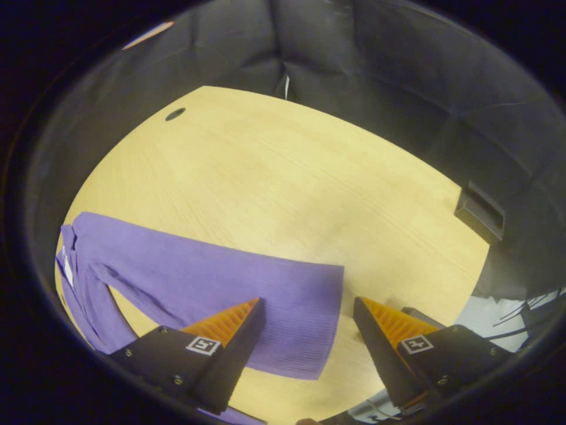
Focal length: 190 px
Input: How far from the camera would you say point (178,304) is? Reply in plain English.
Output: I'd say 14.7cm.
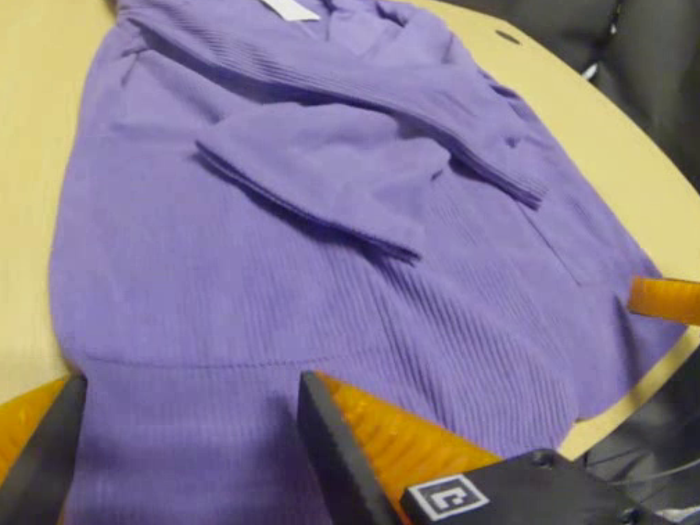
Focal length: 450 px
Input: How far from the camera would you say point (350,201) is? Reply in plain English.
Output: I'd say 24.3cm.
